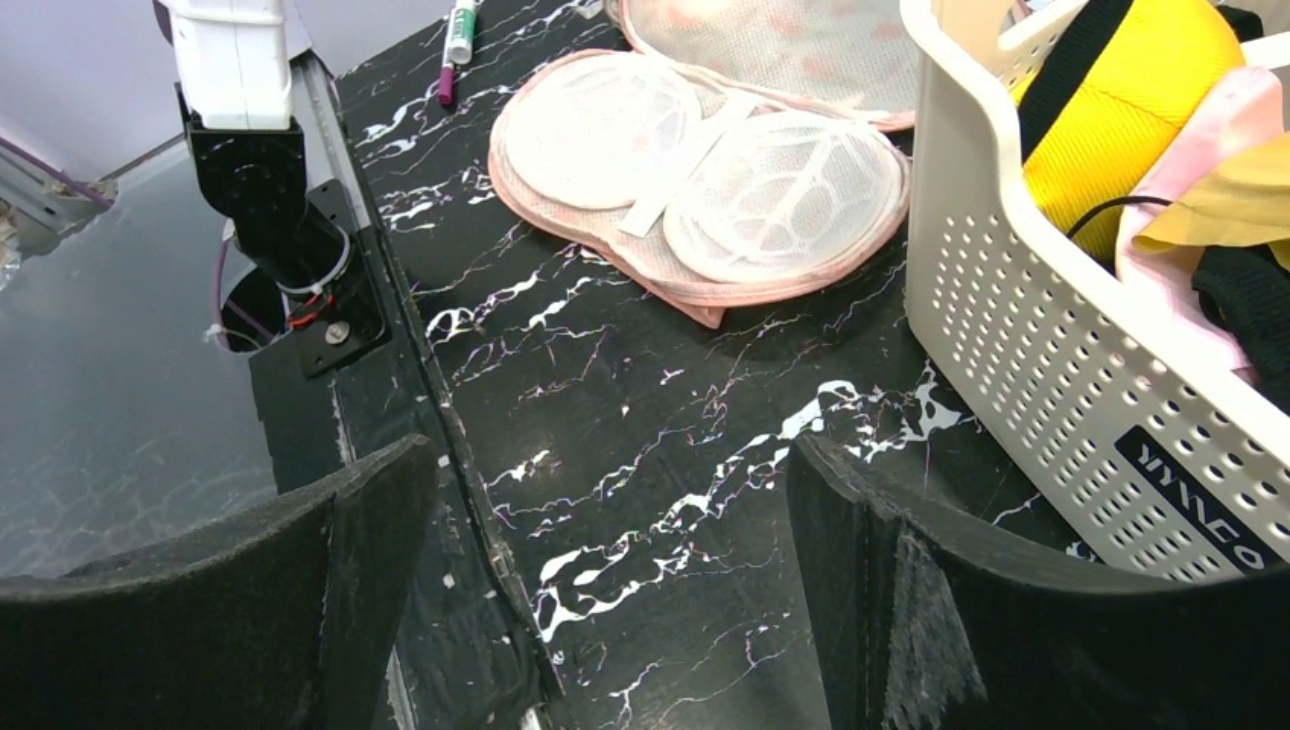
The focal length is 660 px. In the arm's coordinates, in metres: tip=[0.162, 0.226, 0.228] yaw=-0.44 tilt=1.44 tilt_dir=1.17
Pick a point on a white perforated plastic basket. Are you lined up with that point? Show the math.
White perforated plastic basket: at (1140, 434)
Where the gripper would land, going straight down: (734, 625)
Gap right in the picture ≈ 0.154 m
Gap up in the picture ≈ 0.030 m
Picture right, in the arm's axes = (cos(yaw), sin(yaw)) = (cos(-0.44), sin(-0.44)) = (0.905, -0.426)
Picture up, in the arm's axes = (-sin(yaw), cos(yaw)) = (0.426, 0.905)
Move = gap right × picture right + gap up × picture up = 0.154 × (0.905, -0.426) + 0.030 × (0.426, 0.905) = (0.152, -0.038) m
Target = tip + move = (0.162, 0.226) + (0.152, -0.038) = (0.314, 0.188) m
Distance to move = √(0.152² + (-0.038)²) = 0.157 m
Lined up (within 0.02 m)? 0.157 ≥ 0.02, so no
